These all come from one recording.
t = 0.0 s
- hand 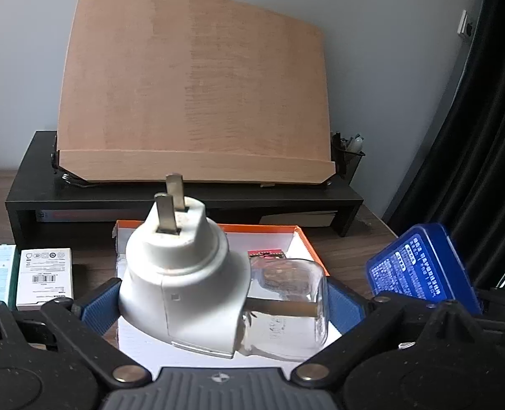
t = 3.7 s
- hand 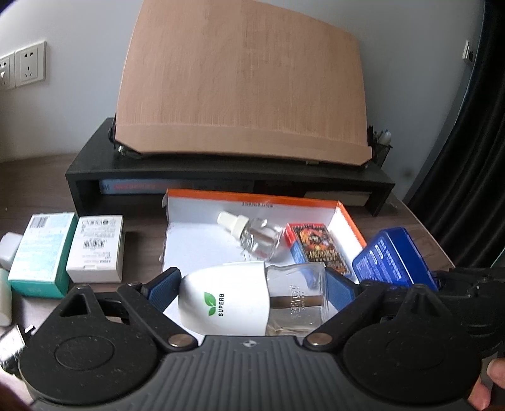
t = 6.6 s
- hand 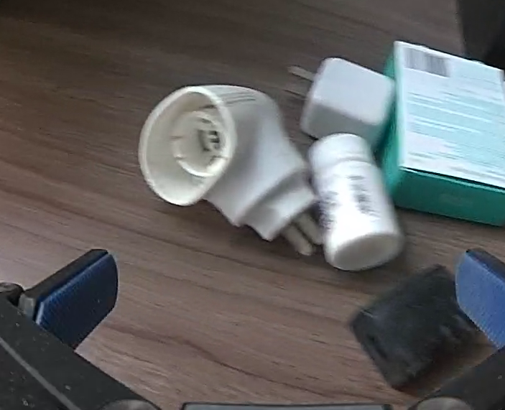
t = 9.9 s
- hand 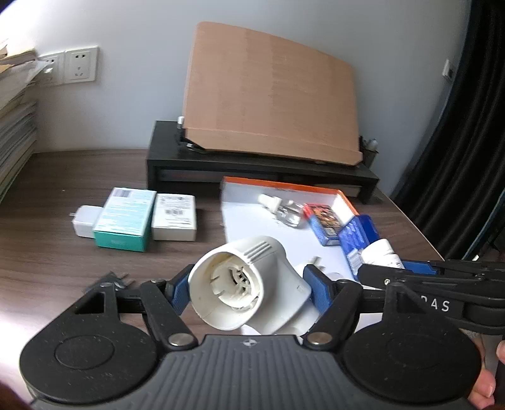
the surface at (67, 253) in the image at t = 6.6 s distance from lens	0.219 m.
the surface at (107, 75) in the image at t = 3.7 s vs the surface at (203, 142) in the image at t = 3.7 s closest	The surface at (203, 142) in the image at t = 3.7 s.
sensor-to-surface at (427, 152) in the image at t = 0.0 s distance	0.791 m.
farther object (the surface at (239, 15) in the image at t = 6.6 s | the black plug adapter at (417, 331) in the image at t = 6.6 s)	The surface at (239, 15) in the image at t = 6.6 s.
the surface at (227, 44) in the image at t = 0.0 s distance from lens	0.378 m.
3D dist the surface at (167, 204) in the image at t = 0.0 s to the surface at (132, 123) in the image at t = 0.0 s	0.268 m.
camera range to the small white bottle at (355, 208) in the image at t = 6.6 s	0.218 m.
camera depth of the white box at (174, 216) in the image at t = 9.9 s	0.305 m.
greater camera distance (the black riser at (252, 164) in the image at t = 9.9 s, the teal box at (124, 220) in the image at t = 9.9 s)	The black riser.
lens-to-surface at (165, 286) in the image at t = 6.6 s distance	0.218 m.
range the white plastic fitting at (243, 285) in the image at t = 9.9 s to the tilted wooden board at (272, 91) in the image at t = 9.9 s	0.385 m.
